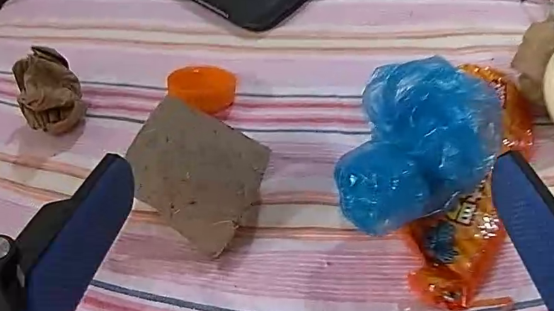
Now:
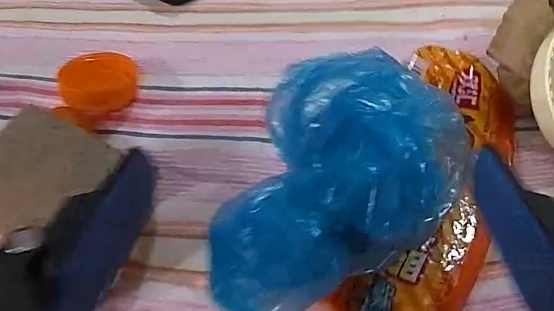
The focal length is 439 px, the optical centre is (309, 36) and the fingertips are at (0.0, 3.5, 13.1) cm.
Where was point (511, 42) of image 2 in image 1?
[528, 57]
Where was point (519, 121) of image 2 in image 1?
[537, 119]
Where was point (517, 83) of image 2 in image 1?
[534, 88]
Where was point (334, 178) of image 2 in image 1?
[419, 136]
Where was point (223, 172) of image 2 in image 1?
[313, 155]
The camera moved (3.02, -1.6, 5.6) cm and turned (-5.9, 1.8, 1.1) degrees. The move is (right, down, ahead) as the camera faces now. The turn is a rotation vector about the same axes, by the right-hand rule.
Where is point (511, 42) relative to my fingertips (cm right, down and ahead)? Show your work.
Same point in image 1: (528, 57)
Lens distortion: significant, but it mostly cancels in the depth
With the camera's turn undone = (528, 57) rotated by (5.9, -1.8, -1.1) degrees = (511, 8)
Disparity in y = 8 − 42 = -34 px
Pixels from centre = 8 − 36 = -28 px
Depth = (focal length × move down − pixels from centre × move ahead) / disparity = (439 × (-1.6) − (-28) × 5.6) / (-34) = (-702.4 − (-156.8)) / (-34) = -545.6 / (-34) = 16.0 cm
Right of the camera ≈ 7.9 cm
Down from the camera ≈ 0.2 cm
From the fingertips = (right, down, depth) − fingertips = (7.9, 0.2, 16.0) − (0.0, 3.5, 13.1) = (7.9, -3.3, 2.9) cm
Between the fingers? no
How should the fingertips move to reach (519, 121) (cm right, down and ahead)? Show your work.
Same point in image 1: (537, 119)
Lens distortion: significant, but it mostly cancels in the depth
With the camera's turn undone = (537, 119) rotated by (5.9, -1.8, -1.1) degrees = (518, 68)
Disparity in y = 68 − 121 = -53 px
Pixels from centre = 68 − 36 = 32 px
Depth = (focal length × move down − pixels from centre × move ahead) / disparity = (439 × (-1.6) − 32 × 5.6) / (-53) = (-702.4 − 179.2) / (-53) = -881.6 / (-53) = 16.6 cm
Right of the camera ≈ 8.8 cm
Down from the camera ≈ 3.6 cm
From the fingertips = (right, down, depth) − fingertips = (8.8, 3.6, 16.6) − (0.0, 3.5, 13.1) = (8.8, 0.1, 3.5) cm
Between the fingers? no
